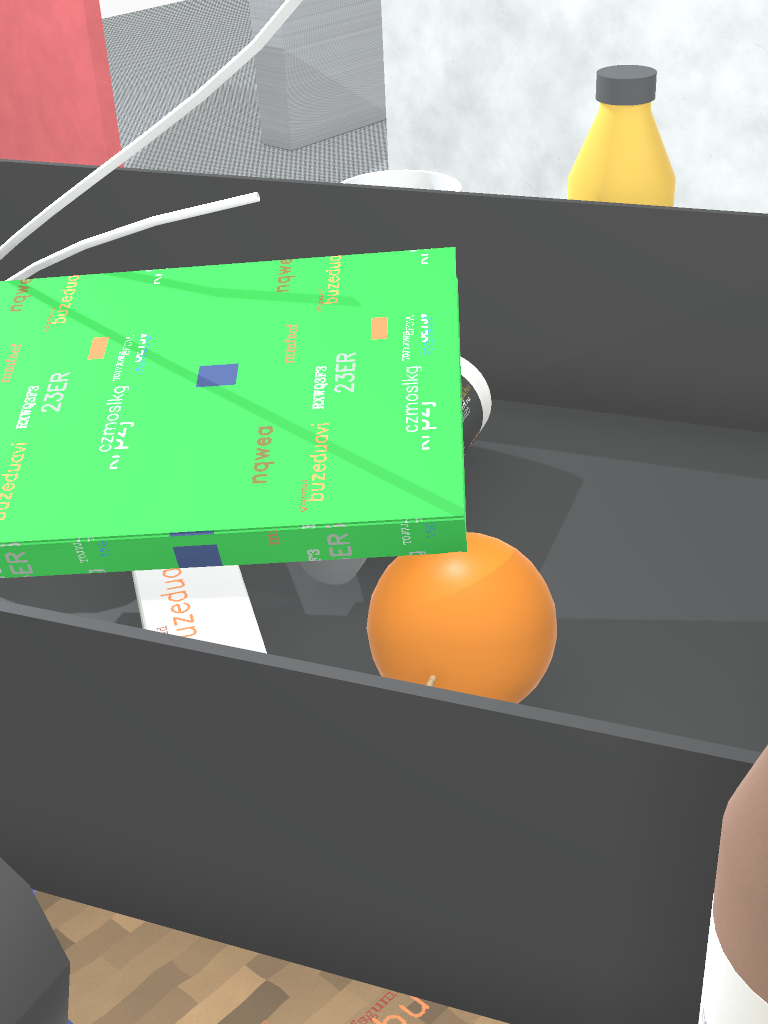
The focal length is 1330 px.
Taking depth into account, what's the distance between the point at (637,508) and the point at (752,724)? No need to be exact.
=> approximately 0.16 m
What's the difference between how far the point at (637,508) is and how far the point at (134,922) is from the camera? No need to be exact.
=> approximately 0.20 m
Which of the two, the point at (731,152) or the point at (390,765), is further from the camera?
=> the point at (731,152)
